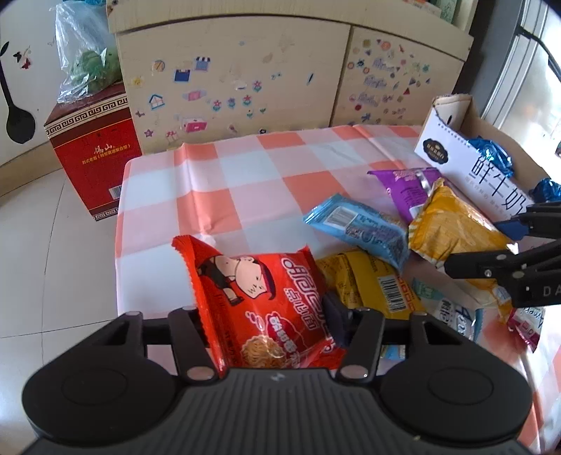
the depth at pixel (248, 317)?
The depth is 4.1 in.
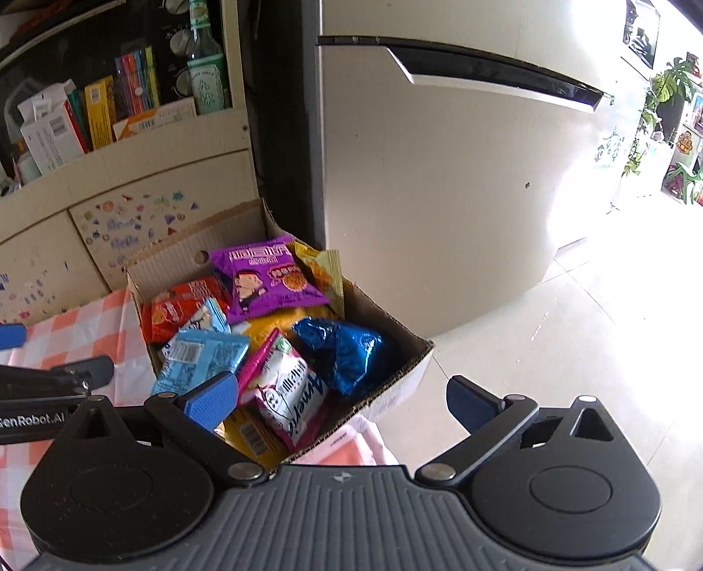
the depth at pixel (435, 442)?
The depth is 21.4 in.
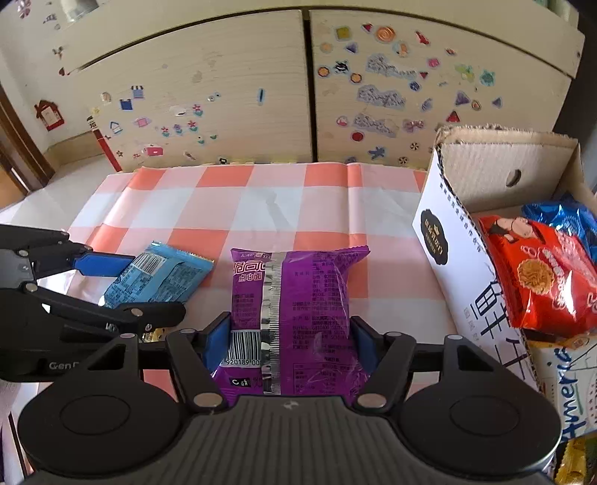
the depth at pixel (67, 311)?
The depth is 3.7 in.
